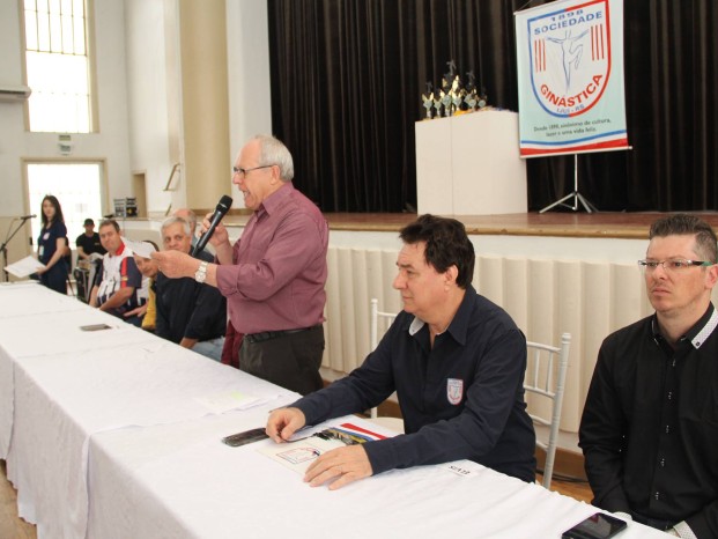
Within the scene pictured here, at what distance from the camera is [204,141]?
7413 mm

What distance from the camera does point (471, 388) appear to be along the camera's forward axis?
153cm

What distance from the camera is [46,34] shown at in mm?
11417

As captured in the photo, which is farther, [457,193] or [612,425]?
[457,193]

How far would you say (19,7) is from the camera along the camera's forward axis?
11.0 meters

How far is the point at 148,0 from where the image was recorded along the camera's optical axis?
10786 millimetres

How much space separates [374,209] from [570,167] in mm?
2325

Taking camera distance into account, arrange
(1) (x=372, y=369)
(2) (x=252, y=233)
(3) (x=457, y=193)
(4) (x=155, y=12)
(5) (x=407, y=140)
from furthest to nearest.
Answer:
(4) (x=155, y=12), (5) (x=407, y=140), (3) (x=457, y=193), (2) (x=252, y=233), (1) (x=372, y=369)

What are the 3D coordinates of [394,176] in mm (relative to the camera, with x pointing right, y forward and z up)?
(371, 6977, 963)

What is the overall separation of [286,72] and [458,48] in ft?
8.02

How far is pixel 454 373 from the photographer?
1.61m

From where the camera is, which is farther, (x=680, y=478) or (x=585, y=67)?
(x=585, y=67)

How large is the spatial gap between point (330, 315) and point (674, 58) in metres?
3.04

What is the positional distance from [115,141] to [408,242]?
11.4 metres

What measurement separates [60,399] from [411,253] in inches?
43.1

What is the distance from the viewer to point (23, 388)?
7.44 ft

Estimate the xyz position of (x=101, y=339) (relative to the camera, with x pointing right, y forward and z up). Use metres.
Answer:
(-1.06, 2.78, -0.29)

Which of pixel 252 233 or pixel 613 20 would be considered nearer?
pixel 252 233

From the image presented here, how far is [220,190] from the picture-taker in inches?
293

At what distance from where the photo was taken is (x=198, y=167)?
24.5 ft

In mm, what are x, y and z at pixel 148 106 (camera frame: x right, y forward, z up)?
(-3486, 11161, 2691)

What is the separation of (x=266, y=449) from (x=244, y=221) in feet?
14.3

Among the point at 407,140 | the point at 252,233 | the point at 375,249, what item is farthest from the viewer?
the point at 407,140
